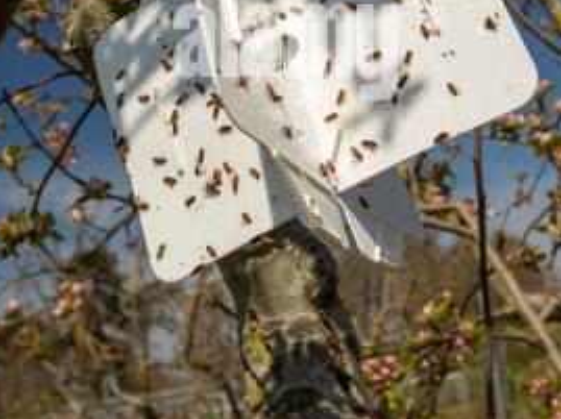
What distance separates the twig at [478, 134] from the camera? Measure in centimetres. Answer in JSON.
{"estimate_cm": 82.3}

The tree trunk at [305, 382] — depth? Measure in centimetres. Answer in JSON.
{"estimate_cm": 92.1}

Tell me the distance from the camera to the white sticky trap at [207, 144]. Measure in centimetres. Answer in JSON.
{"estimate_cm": 73.7}

